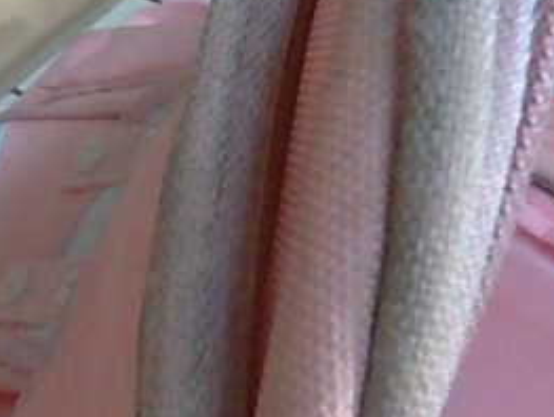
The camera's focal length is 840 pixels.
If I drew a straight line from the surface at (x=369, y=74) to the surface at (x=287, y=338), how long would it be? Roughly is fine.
0.02 m.
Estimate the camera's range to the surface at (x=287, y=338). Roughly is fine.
0.06 m.
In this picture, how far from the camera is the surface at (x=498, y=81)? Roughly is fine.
0.06 m.
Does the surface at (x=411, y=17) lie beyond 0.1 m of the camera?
No.
